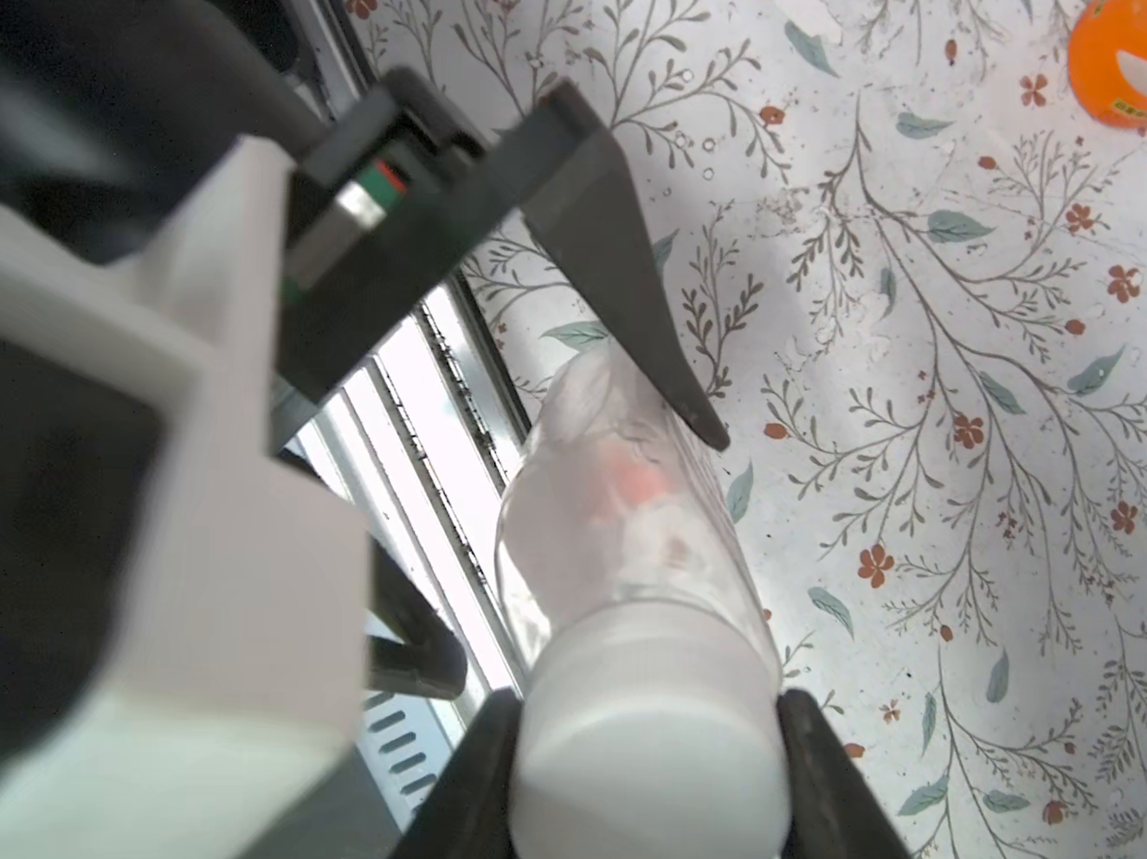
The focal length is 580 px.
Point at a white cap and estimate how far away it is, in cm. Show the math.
Position in the image: (649, 805)
Endpoints: (515, 764), (785, 764)
Size in the image = 785 − 515 = 270 px
Real size ≈ 3.6 cm
Distance = focal length × real size / size in the image = 580 × 3.6 / 270 = 7.7 cm
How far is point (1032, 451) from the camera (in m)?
0.276
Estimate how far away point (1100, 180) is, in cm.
26.7
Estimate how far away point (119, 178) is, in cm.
9.5
